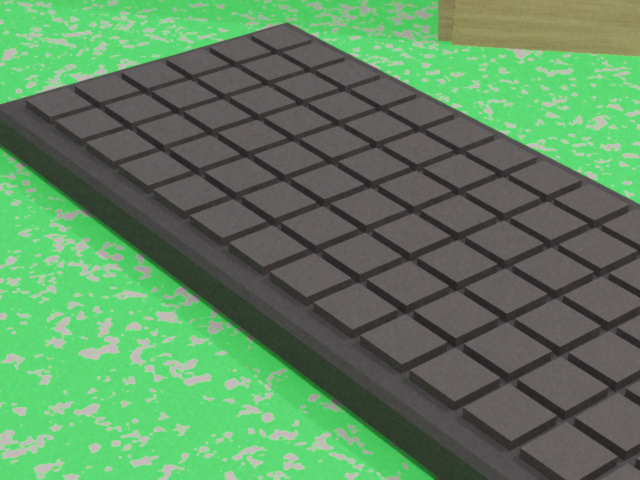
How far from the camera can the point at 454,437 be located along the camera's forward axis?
0.344 m

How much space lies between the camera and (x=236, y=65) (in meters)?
0.517

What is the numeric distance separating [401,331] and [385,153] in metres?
0.099

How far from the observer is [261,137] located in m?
0.467

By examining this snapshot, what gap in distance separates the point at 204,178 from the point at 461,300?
0.101 m

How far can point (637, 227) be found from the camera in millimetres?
426

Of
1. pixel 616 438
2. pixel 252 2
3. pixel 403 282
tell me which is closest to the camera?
pixel 616 438

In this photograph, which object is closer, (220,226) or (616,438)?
(616,438)

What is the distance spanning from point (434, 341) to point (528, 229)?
6.7 cm

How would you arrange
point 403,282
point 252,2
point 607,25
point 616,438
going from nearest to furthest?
point 616,438 < point 403,282 < point 607,25 < point 252,2

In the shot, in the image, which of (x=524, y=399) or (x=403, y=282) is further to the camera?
(x=403, y=282)

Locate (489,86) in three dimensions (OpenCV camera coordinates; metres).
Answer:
(0.064, -0.058, 0.547)

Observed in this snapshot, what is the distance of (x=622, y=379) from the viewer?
36.1 centimetres

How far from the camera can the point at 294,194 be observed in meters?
0.435

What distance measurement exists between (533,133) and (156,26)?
0.166m

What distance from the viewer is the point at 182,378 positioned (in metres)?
0.383

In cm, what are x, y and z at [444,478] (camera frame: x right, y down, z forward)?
(3.0, 5.7, 34.8)

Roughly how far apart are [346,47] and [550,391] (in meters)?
0.249

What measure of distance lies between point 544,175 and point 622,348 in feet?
0.304

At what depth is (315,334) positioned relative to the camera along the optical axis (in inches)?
14.89

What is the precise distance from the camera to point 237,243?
0.410 meters

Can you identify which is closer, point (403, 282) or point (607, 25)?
point (403, 282)

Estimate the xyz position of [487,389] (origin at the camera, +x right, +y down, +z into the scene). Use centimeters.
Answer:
(4.2, 3.7, 35.8)
